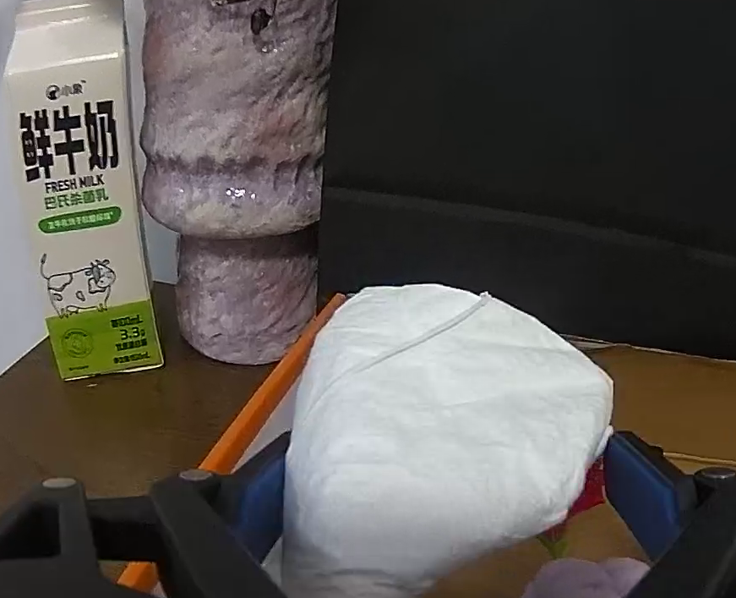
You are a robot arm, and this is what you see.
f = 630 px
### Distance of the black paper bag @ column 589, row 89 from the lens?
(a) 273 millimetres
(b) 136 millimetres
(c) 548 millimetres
a

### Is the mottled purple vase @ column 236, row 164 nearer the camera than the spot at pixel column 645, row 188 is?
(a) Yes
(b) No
b

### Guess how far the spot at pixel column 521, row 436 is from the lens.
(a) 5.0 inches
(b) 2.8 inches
a

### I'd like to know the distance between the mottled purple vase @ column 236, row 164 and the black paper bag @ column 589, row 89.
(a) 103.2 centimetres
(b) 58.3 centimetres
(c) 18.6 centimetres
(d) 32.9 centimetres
c

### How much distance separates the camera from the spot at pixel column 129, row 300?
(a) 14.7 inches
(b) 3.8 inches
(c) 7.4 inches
a

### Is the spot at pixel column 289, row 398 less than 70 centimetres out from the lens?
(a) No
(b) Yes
b

